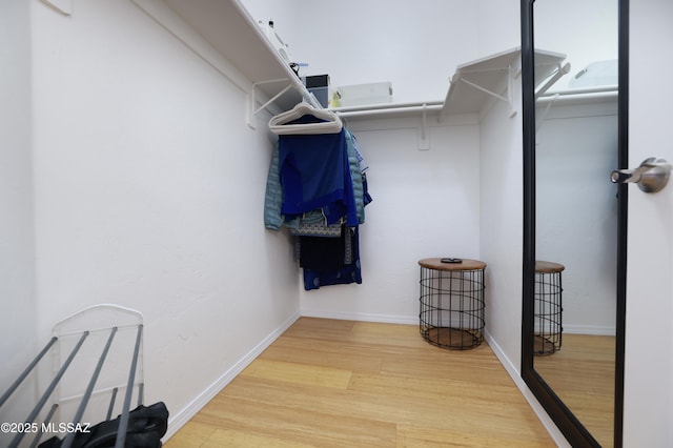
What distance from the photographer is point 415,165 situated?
219 cm

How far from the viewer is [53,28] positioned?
0.70 meters

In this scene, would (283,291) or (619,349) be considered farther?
(283,291)

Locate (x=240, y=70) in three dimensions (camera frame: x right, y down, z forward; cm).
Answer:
(-58, -92, 150)

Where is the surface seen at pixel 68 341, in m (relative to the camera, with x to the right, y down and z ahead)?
(-0.77, 0.34, 0.72)

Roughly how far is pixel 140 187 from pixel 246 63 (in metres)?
0.94

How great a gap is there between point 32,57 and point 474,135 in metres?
2.45

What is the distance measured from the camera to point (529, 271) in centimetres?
122

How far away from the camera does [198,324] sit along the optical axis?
3.92ft

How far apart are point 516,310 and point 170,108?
200cm

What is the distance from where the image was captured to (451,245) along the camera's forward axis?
2145 millimetres

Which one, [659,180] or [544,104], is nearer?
[659,180]

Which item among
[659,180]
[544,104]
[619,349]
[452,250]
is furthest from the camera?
[452,250]

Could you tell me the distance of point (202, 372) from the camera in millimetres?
1223

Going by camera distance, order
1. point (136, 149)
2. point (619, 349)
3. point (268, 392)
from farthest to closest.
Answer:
point (268, 392) → point (136, 149) → point (619, 349)

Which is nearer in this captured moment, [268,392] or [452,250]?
[268,392]

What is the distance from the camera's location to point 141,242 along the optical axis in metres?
0.93

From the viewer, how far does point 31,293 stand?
650mm

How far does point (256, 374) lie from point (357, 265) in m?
1.06

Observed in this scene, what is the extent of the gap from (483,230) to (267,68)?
1945 mm

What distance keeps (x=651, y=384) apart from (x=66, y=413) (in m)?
1.59

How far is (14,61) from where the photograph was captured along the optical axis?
0.62 metres

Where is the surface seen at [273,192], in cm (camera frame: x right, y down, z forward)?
(-45, -22, 178)
